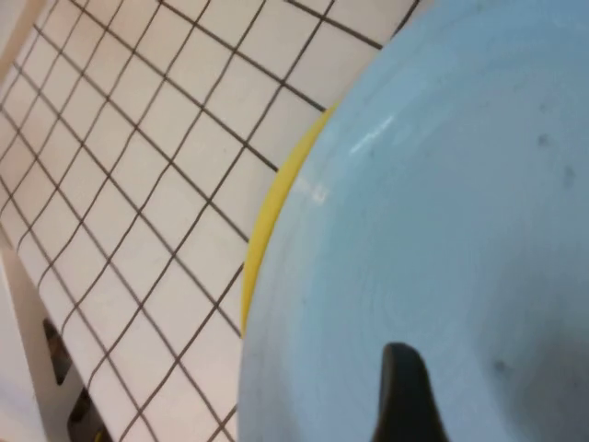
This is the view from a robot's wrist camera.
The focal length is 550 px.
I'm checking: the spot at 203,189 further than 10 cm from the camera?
Yes.

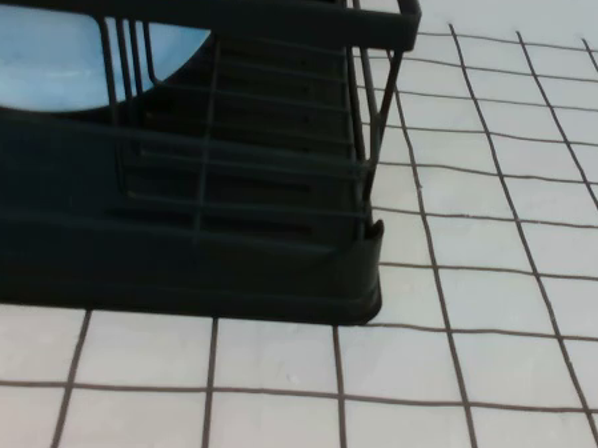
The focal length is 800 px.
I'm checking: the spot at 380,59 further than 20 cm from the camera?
Yes.

